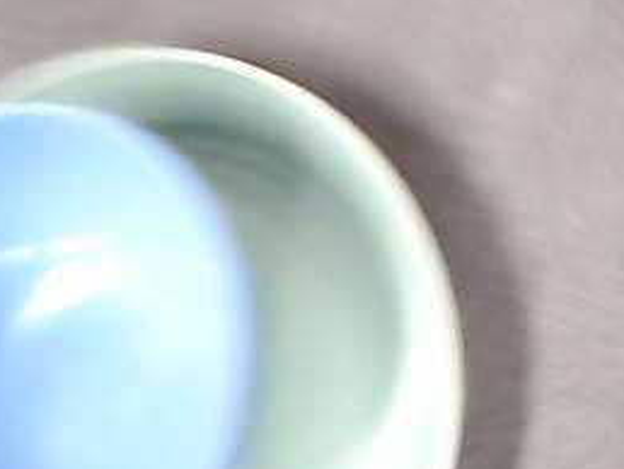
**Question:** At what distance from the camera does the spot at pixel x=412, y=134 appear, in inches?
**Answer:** Around 12.0 in.

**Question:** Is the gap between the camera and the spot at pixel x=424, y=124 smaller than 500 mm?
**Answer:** yes

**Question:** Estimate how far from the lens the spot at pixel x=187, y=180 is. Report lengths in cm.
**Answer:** Around 26.9 cm.

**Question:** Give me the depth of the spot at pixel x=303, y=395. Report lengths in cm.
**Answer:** The depth is 27.6 cm.

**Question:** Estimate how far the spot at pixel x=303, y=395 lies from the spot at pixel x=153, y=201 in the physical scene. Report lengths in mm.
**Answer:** Roughly 64 mm.

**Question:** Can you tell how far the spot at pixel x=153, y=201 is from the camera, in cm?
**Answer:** Approximately 28.6 cm.

